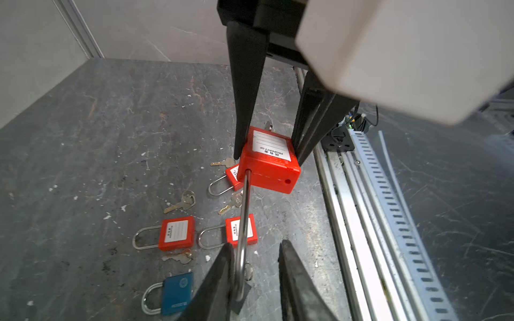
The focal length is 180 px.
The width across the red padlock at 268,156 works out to 39 mm.
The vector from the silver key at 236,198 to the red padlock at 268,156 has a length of 225 mm.
